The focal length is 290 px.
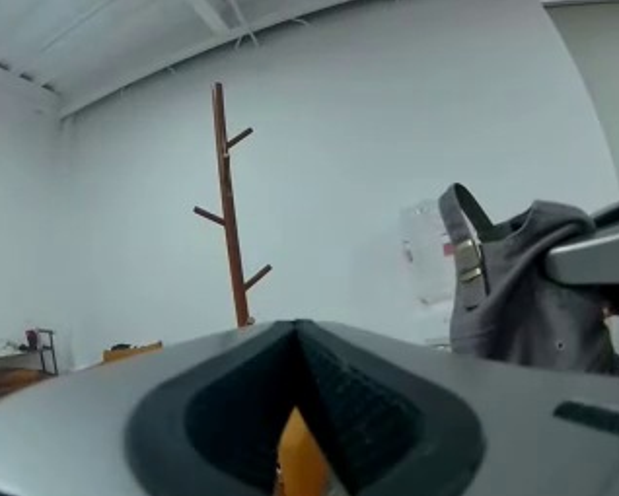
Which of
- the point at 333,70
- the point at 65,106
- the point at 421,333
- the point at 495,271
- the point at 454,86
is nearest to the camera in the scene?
the point at 495,271

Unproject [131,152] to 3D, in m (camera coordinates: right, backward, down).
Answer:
(-1.384, -1.951, -0.691)

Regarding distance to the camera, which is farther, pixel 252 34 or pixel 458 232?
pixel 252 34

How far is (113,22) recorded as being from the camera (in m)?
1.367

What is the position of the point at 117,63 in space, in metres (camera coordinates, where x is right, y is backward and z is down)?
(-1.570, -1.777, -1.436)

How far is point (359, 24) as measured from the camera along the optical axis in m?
1.536

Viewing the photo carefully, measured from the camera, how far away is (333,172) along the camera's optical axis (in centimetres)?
160.4

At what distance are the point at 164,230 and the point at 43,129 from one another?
1706 millimetres

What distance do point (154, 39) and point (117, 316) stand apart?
83.53 inches

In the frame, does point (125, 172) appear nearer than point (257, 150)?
No

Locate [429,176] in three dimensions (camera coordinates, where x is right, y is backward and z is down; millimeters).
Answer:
(646, -1484, -366)

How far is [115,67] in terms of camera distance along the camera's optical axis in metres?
1.782

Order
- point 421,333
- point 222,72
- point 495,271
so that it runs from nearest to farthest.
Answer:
point 495,271, point 421,333, point 222,72

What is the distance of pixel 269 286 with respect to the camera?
1.704 metres

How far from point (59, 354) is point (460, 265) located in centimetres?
314.6

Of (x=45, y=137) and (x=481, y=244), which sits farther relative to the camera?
(x=45, y=137)

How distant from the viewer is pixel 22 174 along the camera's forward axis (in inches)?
70.27

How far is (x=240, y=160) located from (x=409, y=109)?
1.067 meters

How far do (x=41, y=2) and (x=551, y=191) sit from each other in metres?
3.243

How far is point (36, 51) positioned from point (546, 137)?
3517 mm

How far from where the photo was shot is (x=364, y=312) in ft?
5.179

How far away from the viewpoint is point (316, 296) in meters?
1.640

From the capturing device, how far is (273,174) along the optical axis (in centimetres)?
168.7
